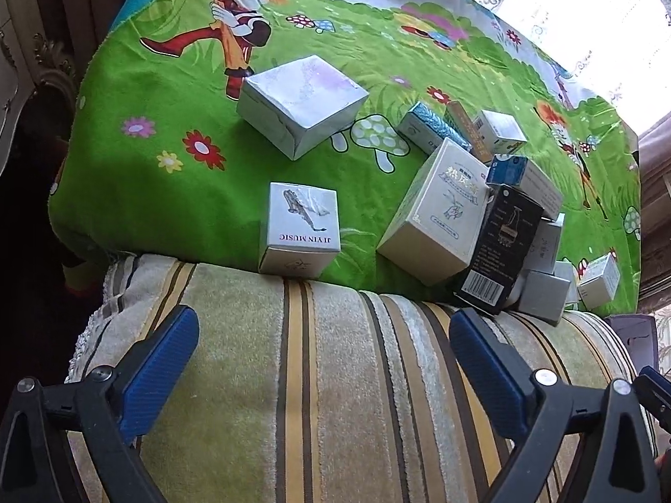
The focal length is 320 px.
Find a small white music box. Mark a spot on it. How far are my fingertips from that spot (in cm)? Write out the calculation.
Where the fingertips would meet: pixel (321, 300), depth ≈ 13.1 cm
Small white music box: pixel (300, 230), depth ≈ 16.7 cm
Forward = object depth - fingertip depth = 16.7 - 13.1 = 3.6 cm
Right of the fingertips ≈ -1.2 cm
Down from the fingertips ≈ -2.8 cm
Total distance = √(forward² + right² + down²) = √(3.6² + (-1.2)² + (-2.8)²) = 4.7 cm
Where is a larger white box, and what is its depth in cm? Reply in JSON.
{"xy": [303, 104], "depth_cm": 21.7}
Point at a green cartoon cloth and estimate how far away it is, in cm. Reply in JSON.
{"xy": [165, 110], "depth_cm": 19.5}
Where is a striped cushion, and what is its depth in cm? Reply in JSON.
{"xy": [328, 400], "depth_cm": 11.3}
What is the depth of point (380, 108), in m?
0.298
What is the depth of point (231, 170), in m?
0.219
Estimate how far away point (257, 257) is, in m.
0.196
